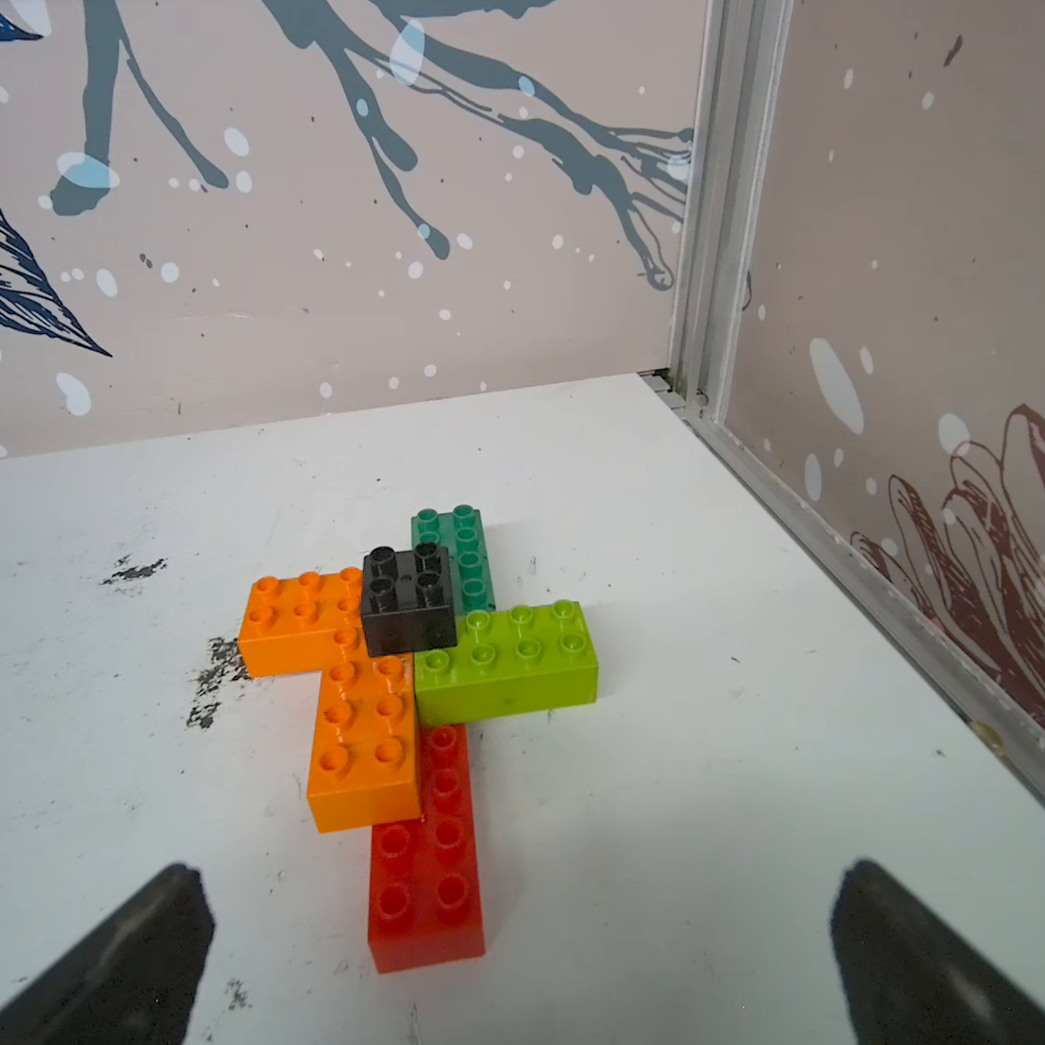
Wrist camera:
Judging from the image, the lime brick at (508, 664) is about 2.5 inches long.
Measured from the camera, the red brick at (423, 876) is 7.4 inches away.
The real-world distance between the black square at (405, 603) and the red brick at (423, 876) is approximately 3.2 inches.
